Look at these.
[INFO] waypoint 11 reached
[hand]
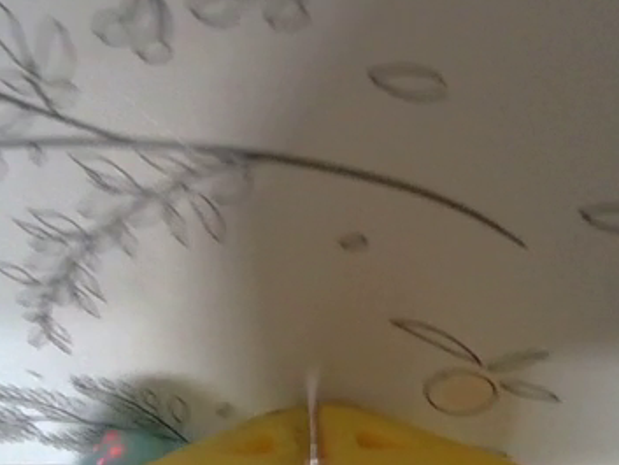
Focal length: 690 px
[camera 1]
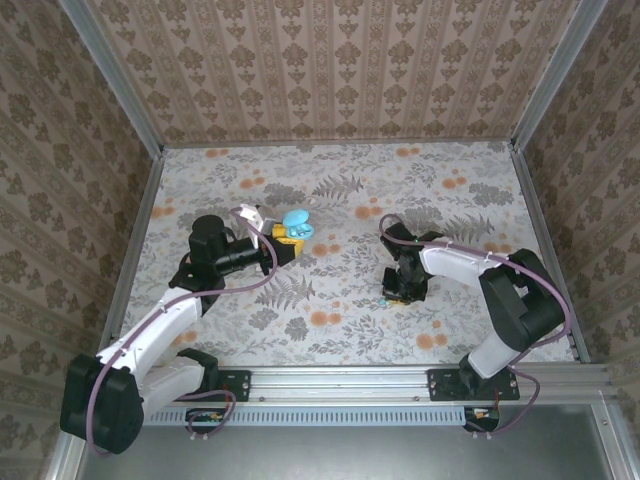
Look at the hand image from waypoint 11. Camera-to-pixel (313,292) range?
8.1 cm

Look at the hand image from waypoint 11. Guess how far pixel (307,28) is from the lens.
6.2 cm

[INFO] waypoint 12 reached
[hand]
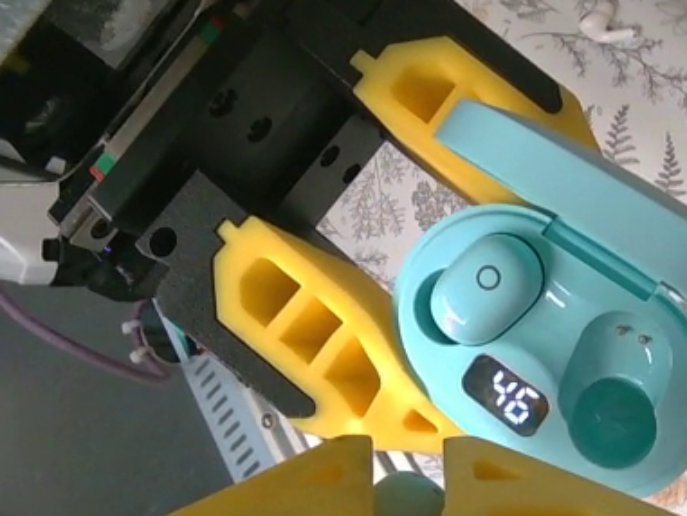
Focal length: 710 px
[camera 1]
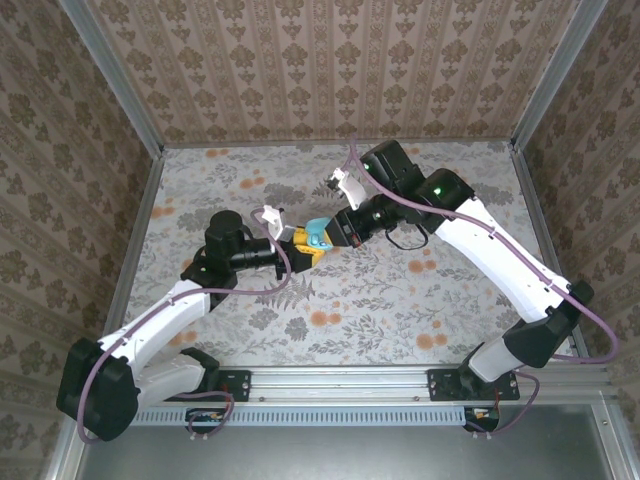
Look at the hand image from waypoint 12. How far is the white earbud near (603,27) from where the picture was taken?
38.1 cm

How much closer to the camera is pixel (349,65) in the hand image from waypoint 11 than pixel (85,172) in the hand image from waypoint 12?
8.8 cm

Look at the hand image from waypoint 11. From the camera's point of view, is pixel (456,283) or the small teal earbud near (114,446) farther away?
the small teal earbud near (114,446)

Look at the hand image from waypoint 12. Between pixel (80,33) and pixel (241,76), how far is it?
4.1 cm

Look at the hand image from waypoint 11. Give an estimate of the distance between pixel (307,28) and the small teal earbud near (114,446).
7.1 cm

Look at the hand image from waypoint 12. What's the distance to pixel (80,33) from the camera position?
10.5 cm

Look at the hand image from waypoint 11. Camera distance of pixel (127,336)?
9.0 cm

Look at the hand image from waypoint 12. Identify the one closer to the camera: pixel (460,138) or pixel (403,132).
pixel (460,138)

